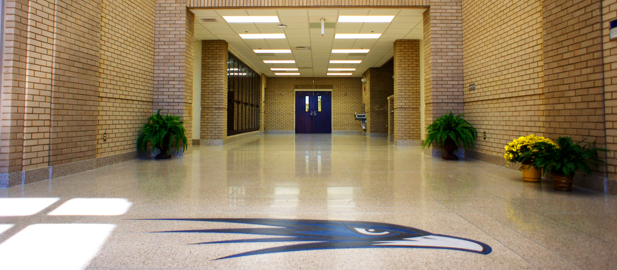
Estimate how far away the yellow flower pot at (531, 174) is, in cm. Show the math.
Opposite edges: (521, 172), (541, 172)
True span ≈ 22.5 cm
Apparent span = 541 - 521 = 20 px
Focal length ≈ 320 px
Depth = focal length · true span / apparent span = 320 · 22.5 / 20 = 360.0 cm
